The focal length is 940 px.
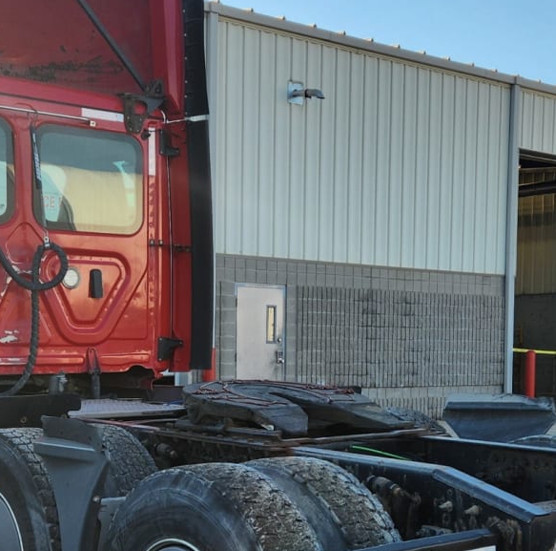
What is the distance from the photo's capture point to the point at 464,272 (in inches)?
643

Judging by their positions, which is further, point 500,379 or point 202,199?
point 500,379

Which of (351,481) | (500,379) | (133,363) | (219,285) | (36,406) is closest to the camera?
(351,481)

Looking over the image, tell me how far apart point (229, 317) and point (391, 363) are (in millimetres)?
3319

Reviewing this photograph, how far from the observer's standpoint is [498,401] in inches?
183

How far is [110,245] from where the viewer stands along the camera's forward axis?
539 centimetres

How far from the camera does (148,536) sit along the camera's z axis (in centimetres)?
291

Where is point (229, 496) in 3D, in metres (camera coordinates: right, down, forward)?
(-0.14, 0.64, 2.68)

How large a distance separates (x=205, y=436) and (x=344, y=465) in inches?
27.1

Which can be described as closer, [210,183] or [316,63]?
[210,183]

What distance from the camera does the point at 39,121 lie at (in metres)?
5.16

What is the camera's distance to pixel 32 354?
16.2 feet

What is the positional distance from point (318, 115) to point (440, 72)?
2.78 m

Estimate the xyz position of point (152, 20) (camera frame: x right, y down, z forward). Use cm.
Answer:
(-76, -153, 572)

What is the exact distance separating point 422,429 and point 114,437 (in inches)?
53.0

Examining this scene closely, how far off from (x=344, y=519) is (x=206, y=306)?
3.22 m

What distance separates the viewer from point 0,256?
4857 mm

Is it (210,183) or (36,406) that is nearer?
(36,406)

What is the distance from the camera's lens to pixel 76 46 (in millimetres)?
5516

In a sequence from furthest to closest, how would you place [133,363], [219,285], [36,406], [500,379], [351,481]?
[500,379] > [219,285] > [133,363] > [36,406] > [351,481]

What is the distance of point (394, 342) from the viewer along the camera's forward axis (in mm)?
15186

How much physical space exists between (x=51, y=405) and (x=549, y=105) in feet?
48.4

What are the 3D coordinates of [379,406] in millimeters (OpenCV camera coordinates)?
(450, 585, 4179)
